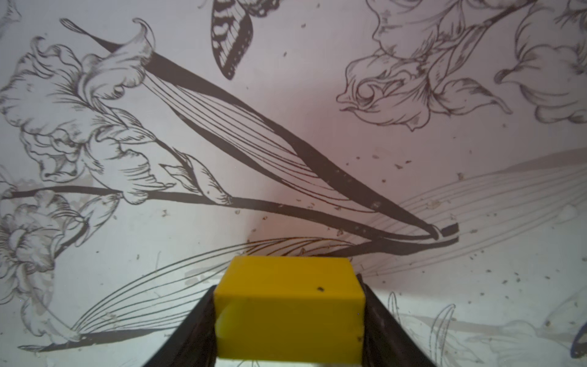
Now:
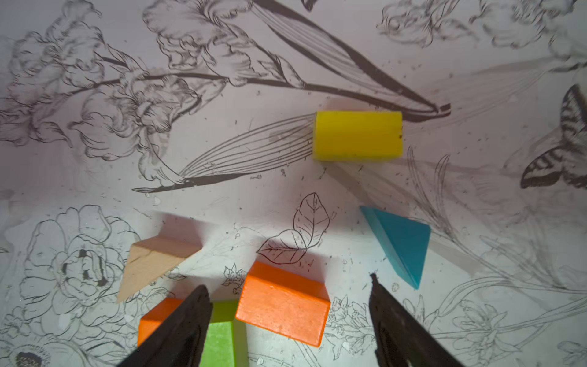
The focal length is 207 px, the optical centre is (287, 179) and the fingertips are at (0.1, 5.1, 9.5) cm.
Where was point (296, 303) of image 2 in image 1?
out of view
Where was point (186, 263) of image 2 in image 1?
out of view
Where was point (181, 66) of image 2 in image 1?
[57, 176]
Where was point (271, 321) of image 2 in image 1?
out of view
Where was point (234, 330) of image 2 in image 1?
out of view
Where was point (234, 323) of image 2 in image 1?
out of view
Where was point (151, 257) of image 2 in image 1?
out of view
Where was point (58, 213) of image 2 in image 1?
out of view
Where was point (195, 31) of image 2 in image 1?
[70, 122]
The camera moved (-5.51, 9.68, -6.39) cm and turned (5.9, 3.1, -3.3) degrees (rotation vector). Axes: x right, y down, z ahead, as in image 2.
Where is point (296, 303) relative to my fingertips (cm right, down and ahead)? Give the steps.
Same point in image 1: out of view, so can't triangulate
Depth: about 13.9 cm
Right of the camera: about 0.6 cm
Down from the camera: about 7.8 cm
From the fingertips = (right, down, depth) - fingertips = (0.6, 7.8, 13.9) - (0.1, 5.1, 9.5) = (0.5, 2.7, 4.4) cm
If I closed now, would that point be between the fingertips? no
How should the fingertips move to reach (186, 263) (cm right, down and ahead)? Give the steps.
Same point in image 1: out of view, so can't triangulate
Depth: about 17.3 cm
Right of the camera: about -8.5 cm
Down from the camera: about 6.6 cm
From the fingertips = (right, down, depth) - fingertips = (-8.5, 6.6, 17.3) - (0.1, 5.1, 9.5) = (-8.6, 1.5, 7.8) cm
If I closed now, would that point be between the fingertips? no
